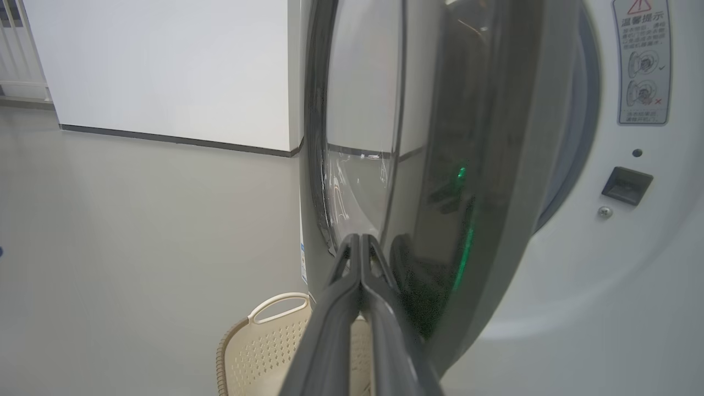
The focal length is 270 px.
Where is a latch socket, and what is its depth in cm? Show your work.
Location: (626, 186)
Endpoints: (621, 201), (633, 170)
Span in pixels = √((633 - 621)² + (201 - 170)²) = 33 px
Actual span ≈ 1.9 cm
Depth = focal length × actual span / span in pixels = 270 × 1.9 / 33 = 15.5 cm
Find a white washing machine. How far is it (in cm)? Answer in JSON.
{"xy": [605, 275], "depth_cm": 16.5}
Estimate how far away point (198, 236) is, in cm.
79.0
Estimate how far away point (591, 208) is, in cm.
16.8
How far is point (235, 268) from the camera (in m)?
0.683
